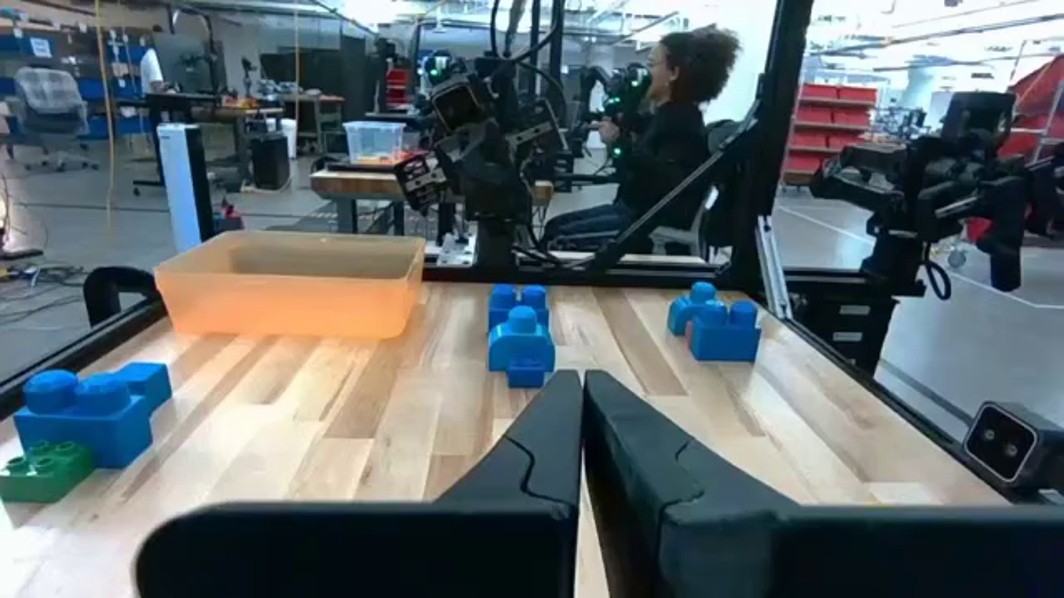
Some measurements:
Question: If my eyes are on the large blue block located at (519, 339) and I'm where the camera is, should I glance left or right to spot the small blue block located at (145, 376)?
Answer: left

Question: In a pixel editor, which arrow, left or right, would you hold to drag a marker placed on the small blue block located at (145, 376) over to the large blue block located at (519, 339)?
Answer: right

